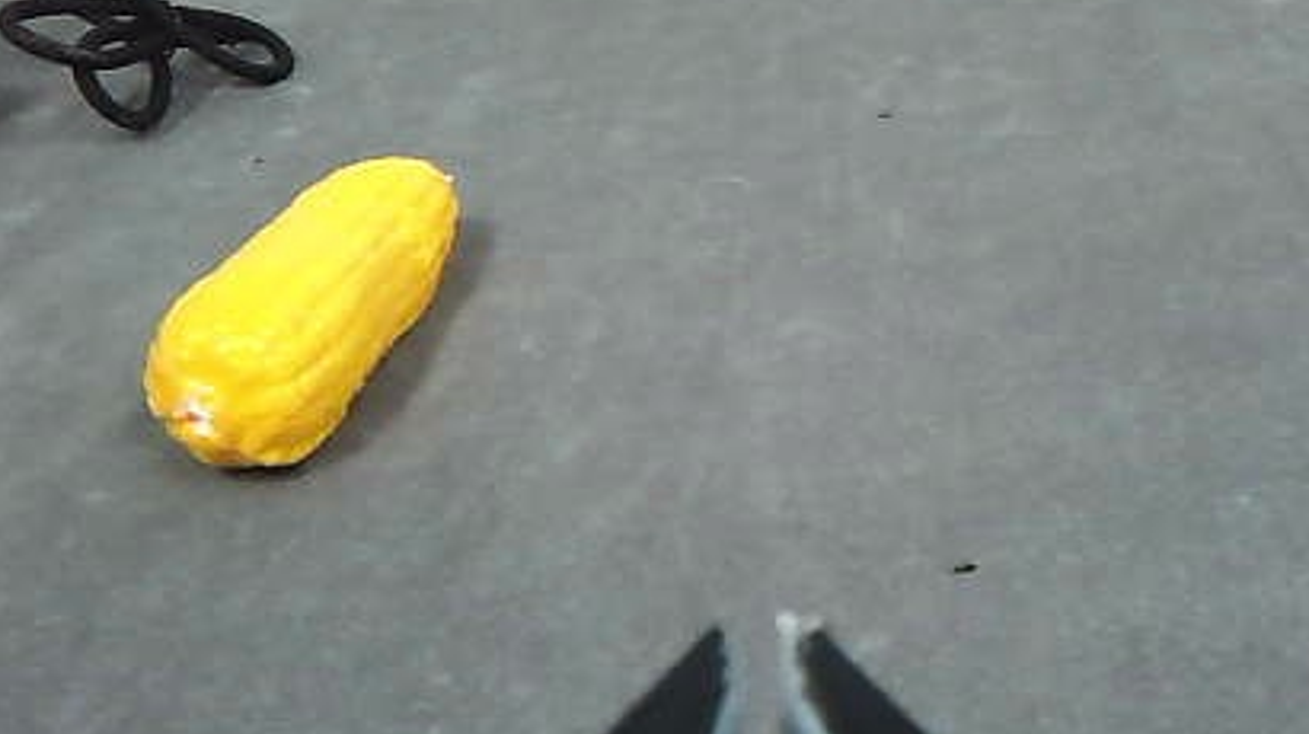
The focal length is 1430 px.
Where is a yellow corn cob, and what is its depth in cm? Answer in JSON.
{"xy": [263, 352], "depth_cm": 33.4}
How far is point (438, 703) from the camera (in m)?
0.286
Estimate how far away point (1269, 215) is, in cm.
42.7
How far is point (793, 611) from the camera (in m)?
0.302
